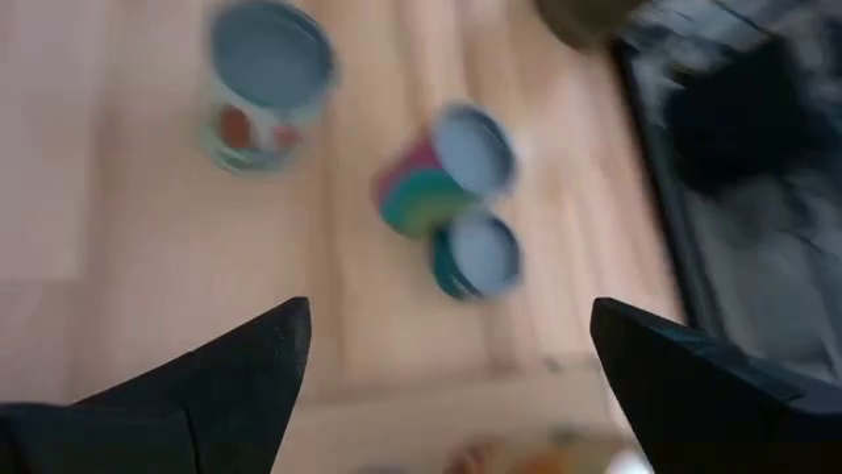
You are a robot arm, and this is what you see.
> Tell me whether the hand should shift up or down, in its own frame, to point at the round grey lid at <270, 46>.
Up
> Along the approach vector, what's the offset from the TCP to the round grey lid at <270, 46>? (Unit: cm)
Approximately 14.3 cm
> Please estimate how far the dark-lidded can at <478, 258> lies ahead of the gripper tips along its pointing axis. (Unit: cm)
Approximately 19.0 cm
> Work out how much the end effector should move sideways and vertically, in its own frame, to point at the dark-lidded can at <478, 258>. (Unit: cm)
Right: 3.3 cm, then down: 6.6 cm
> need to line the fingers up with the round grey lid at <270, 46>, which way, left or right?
Left
